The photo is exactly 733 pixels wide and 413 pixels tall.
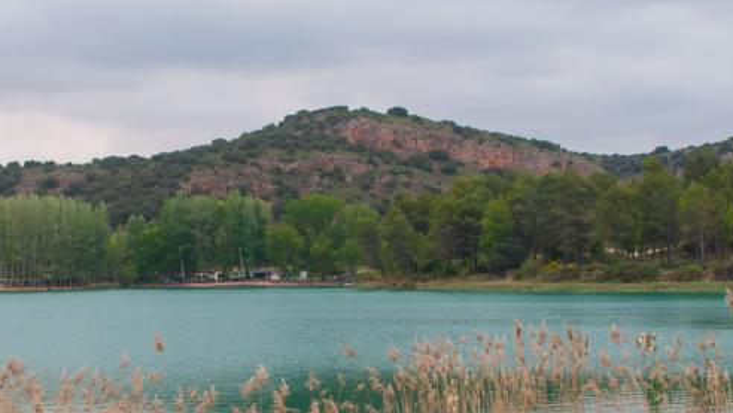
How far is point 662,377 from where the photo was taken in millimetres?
8097

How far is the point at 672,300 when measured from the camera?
57.5 metres

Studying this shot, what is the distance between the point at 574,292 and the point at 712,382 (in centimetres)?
6513

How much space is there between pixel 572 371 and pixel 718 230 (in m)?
69.3

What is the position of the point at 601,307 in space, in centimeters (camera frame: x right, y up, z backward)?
(1209, -524, -5219)

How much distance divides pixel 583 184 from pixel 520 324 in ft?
243

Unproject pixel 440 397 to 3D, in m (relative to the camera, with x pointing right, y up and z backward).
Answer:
(0.62, -1.64, -8.59)

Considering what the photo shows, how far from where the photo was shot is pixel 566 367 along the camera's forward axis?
27.1ft

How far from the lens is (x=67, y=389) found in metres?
7.77

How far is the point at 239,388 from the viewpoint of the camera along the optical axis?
67.6ft

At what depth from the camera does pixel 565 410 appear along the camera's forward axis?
317 inches

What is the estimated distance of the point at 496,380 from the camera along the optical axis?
26.3 feet

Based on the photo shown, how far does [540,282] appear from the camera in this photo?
79.3m

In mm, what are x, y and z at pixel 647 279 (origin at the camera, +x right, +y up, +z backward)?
(20046, -5219, -72411)

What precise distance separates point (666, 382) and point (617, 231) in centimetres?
7053

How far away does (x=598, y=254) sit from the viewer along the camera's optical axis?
3201 inches

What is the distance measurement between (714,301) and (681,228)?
63.0 feet
